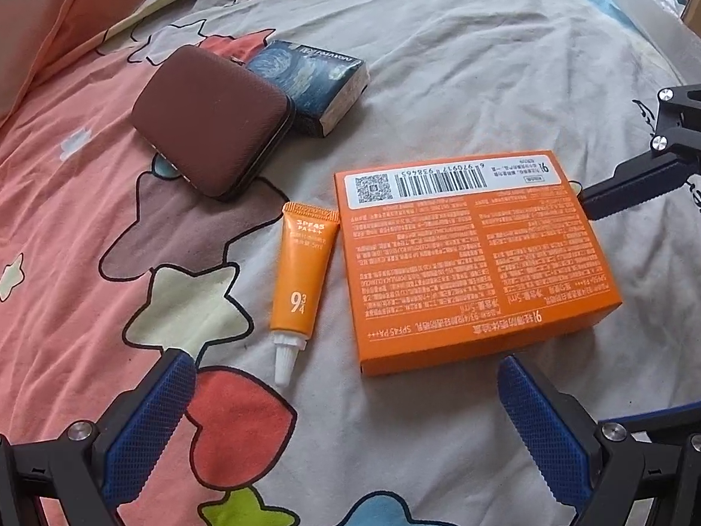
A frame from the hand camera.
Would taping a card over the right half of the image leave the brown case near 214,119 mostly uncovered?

Yes

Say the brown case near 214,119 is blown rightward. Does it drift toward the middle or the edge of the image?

The middle

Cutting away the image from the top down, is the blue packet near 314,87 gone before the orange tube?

Yes

